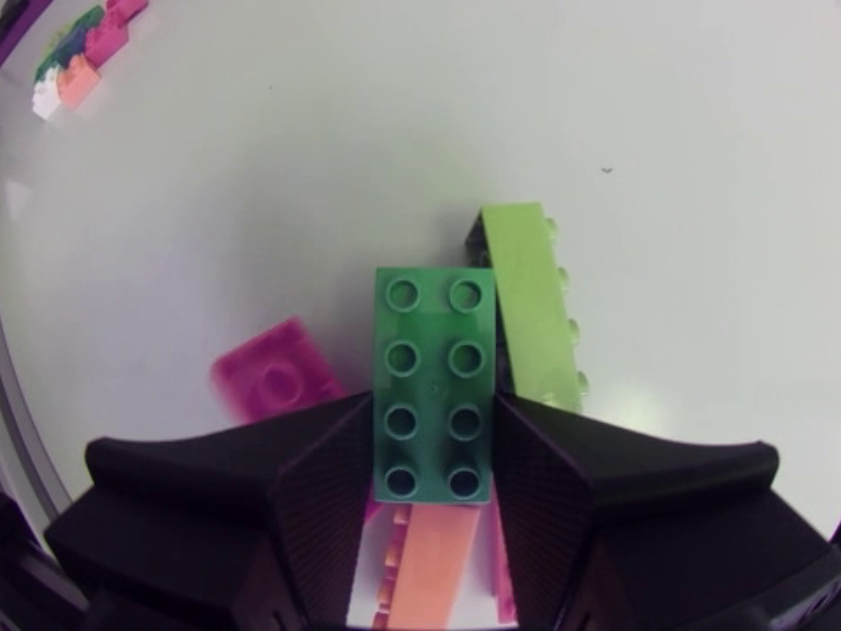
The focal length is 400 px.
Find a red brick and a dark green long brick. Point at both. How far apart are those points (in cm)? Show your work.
Red brick: at (279, 372), depth ≈ 11.8 cm
Dark green long brick: at (437, 381), depth ≈ 10.1 cm
Difference across the image ≈ 5.0 cm
Depth difference = 11.8 - 10.1 = 1.7 cm
Distance = √(difference across the image² + depth difference²) = √(5.0² + 1.7²) = 5.3 cm
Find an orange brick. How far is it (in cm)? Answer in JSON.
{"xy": [428, 560], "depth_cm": 9.8}
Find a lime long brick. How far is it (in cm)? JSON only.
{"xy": [535, 300], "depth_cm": 10.7}
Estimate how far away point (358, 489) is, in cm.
8.5
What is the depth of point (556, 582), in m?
0.05
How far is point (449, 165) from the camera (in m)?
0.15
